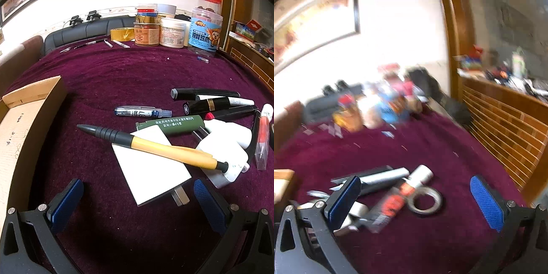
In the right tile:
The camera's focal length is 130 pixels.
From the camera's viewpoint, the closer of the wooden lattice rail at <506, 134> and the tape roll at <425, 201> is the tape roll.
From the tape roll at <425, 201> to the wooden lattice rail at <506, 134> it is 0.809 meters.
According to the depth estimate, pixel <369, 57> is 1.369 meters from the camera.
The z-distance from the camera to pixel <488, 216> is 0.067 meters.
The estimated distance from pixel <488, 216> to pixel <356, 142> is 0.423 meters.
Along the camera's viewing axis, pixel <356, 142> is 0.413 meters out.
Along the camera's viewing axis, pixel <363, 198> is 0.229 meters out.
